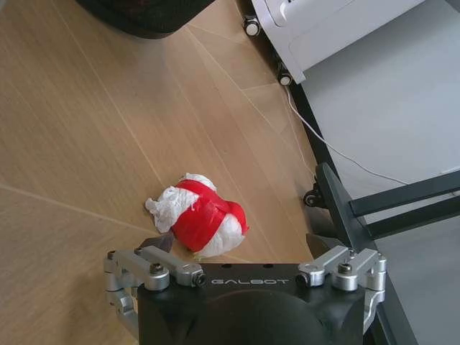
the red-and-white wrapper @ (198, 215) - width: 5 centimeters
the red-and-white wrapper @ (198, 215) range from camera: 23 centimeters
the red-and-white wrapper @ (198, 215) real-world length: 8 centimeters
